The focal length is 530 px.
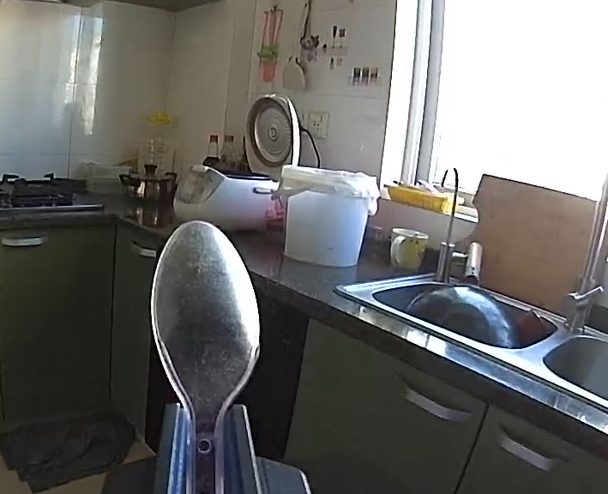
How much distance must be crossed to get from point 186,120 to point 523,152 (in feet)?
4.411

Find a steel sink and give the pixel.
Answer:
(556, 358)

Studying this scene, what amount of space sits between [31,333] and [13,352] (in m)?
0.087

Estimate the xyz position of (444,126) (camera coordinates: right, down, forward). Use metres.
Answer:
(0.438, -0.368, 1.554)

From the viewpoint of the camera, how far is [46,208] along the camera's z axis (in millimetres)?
1496

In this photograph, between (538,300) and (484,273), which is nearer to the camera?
(538,300)

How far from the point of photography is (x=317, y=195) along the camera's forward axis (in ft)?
4.007

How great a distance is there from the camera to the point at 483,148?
1465mm

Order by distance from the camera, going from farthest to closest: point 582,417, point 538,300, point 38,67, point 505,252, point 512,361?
1. point 38,67
2. point 505,252
3. point 538,300
4. point 512,361
5. point 582,417

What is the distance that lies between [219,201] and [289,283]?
0.433 m

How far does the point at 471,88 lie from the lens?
1.478 m

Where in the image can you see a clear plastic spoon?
[205, 303]

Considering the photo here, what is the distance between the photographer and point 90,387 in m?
1.692

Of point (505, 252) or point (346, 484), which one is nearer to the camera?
point (346, 484)

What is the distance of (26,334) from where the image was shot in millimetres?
1480

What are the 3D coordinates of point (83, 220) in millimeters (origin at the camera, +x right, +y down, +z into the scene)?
(-678, -89, 1537)

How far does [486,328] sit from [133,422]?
1.240 metres

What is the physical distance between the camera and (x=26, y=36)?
5.703 ft

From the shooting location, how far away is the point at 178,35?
2157 mm
